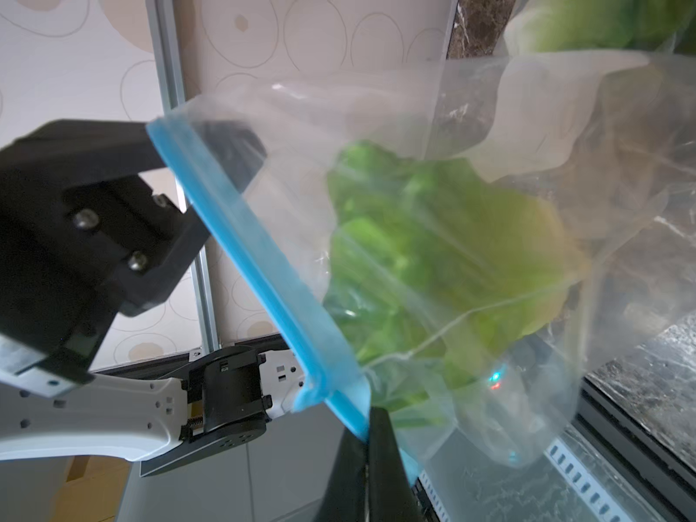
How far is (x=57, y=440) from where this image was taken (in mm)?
226

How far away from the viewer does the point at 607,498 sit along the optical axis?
31.2 cm

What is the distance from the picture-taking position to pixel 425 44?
0.534 metres

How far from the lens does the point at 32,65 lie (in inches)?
15.24

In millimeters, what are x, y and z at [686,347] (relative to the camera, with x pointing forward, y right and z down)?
(242, 306, 73)

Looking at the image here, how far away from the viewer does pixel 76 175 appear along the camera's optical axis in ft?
0.337

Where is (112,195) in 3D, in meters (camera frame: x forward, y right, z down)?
(0.121, -0.092, -0.024)

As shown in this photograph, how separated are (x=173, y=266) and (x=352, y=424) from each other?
98mm

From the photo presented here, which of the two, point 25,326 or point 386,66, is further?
point 386,66

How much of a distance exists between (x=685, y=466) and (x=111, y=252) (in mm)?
462

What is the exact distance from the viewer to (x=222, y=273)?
0.610 metres

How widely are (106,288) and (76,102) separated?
447mm

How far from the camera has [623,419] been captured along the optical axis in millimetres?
293

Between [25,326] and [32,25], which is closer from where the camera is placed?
[25,326]

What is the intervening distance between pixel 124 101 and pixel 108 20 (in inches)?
3.39

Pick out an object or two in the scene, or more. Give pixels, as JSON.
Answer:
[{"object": "strip", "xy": [258, 262]}]

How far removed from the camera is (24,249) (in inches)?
4.15

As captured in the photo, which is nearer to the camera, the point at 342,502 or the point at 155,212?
the point at 342,502
